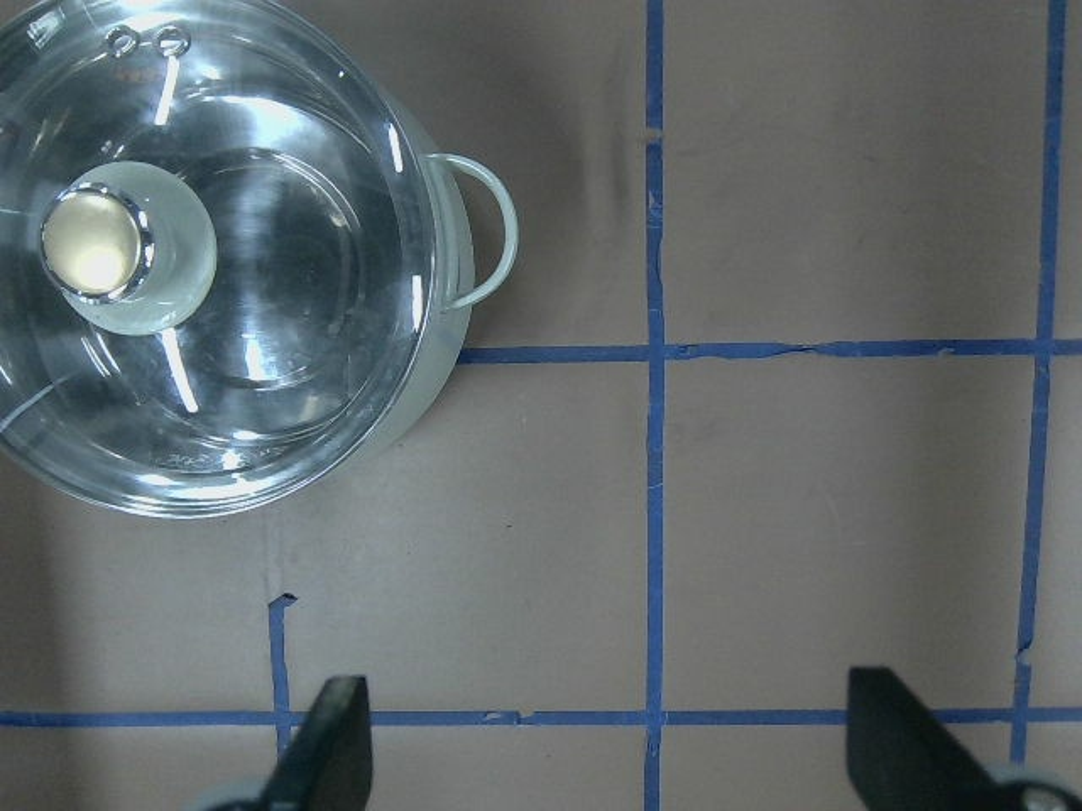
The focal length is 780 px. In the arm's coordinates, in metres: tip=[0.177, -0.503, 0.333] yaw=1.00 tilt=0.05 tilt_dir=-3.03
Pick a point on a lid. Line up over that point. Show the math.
Lid: pixel (289, 323)
Spot straight below the gripper: (584, 470)
Gap right in the image ≈ -0.143 m
Gap up in the image ≈ 0.090 m
Image right, in the arm's axes = (cos(yaw), sin(yaw)) = (cos(1.00), sin(1.00)) = (0.540, 0.841)
Image up, in the arm's axes = (-sin(yaw), cos(yaw)) = (-0.841, 0.540)
Move = gap right · image right + gap up · image up = -0.143 · (0.540, 0.841) + 0.090 · (-0.841, 0.540) = (-0.153, -0.072) m
Target = tip + move = (0.177, -0.503) + (-0.153, -0.072) = (0.024, -0.575) m
Distance to move = √((-0.153)² + (-0.072)²) = 0.169 m
Lined up to begin with (within 0.02 m)? 0.169 ≥ 0.02, so no
